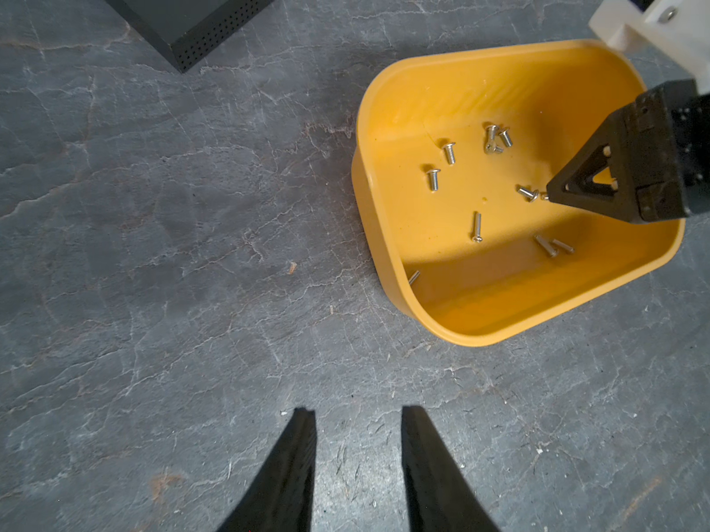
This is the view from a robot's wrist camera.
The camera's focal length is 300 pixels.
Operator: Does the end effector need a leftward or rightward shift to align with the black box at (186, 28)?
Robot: left
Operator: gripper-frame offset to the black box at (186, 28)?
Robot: left: 10.4 centimetres, then up: 12.4 centimetres, then forward: 16.4 centimetres
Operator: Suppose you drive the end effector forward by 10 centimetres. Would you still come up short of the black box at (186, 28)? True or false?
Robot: true
